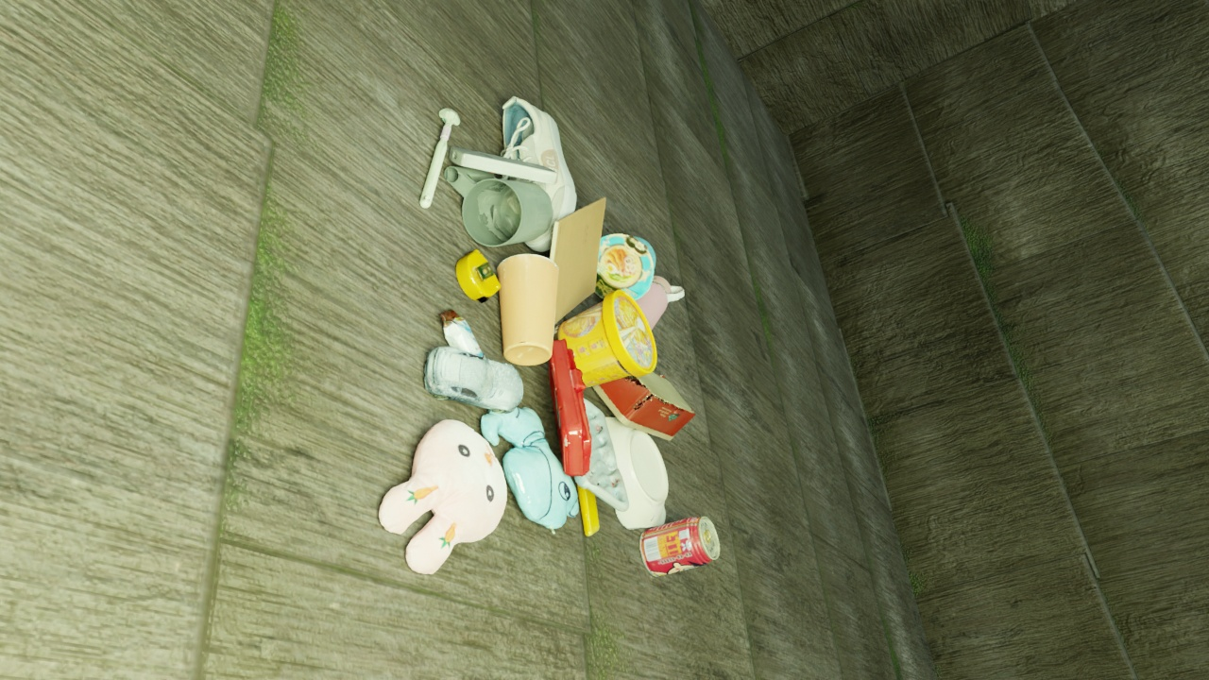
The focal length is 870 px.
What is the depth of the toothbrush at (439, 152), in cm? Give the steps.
Edge pixels: (450, 108), (428, 208)
True span across the view ≈ 12.6 cm
Span in the image = √((450 - 428)² + (208 - 108)²) = 102 px
Depth = focal length · true span / span in the image = 870 · 12.6 / 102 = 107.5 cm
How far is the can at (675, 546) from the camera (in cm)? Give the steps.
Edge pixels: (641, 556), (718, 535)
True span across the view ≈ 10.9 cm
Span in the image = √((718 - 641)² + (556 - 535)²) = 80 px
Depth = focal length · true span / span in the image = 870 · 10.9 / 80 = 118.5 cm
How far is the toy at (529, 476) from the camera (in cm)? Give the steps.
Edge pixels: (491, 411), (555, 531)
True span across the view ≈ 15.3 cm
Span in the image = √((555 - 491)² + (531 - 411)²) = 136 px
Depth = focal length · true span / span in the image = 870 · 15.3 / 136 = 97.9 cm
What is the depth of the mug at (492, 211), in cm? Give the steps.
Edge pixels: (445, 179), (551, 201)
True span across the view ≈ 13.9 cm
Span in the image = √((551 - 445)² + (201 - 179)²) = 108 px
Depth = focal length · true span / span in the image = 870 · 13.9 / 108 = 112.0 cm
